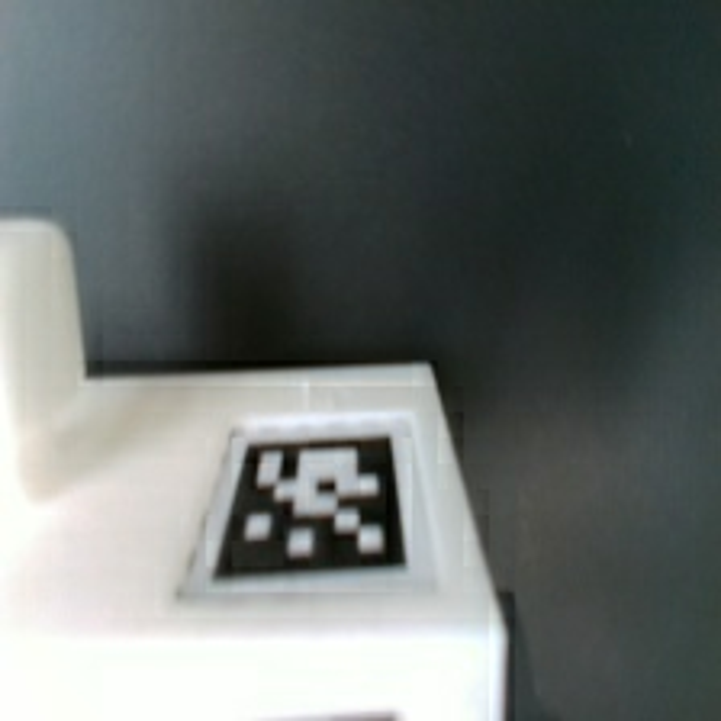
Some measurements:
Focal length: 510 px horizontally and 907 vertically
Give me the range from the camera to pixel (162, 98). Use a full sentence.
The distance between the lens and pixel (162, 98) is 8.5 centimetres.
what depth is pixel (529, 513) at
Use a full sentence.
The estimated depth of pixel (529, 513) from the camera is 10.1 centimetres.
Now find how far pixel (529, 513) is from pixel (162, 98). Use a full sentence.
The distance separating pixel (162, 98) and pixel (529, 513) is roughly 8.0 centimetres.
Between pixel (622, 449) and pixel (342, 342), how far is it? Use a full sentence.
Pixel (342, 342) and pixel (622, 449) sit about 5.6 centimetres from each other.
Estimate the distance from the camera to pixel (481, 342). Use a full sentence.
From the lens, pixel (481, 342) is about 9.5 centimetres away.
Report the point-to-point distance between pixel (481, 342) and pixel (297, 78). Use a full sentence.
The estimated distance from pixel (297, 78) to pixel (481, 342) is 4.2 centimetres.
